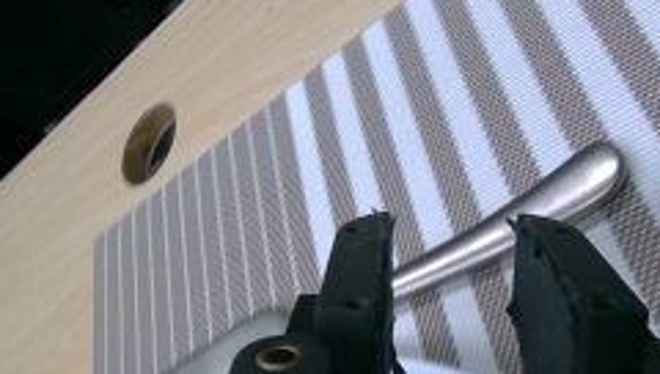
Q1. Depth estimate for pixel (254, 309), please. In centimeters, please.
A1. About 24.5 centimeters

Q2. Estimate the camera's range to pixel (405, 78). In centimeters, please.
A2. About 23.2 centimeters

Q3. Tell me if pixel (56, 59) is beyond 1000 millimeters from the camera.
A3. Yes

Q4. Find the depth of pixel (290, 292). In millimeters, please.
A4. About 234 millimeters

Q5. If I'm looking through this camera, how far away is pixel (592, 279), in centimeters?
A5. About 7.0 centimeters

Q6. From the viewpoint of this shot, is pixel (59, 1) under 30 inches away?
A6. No

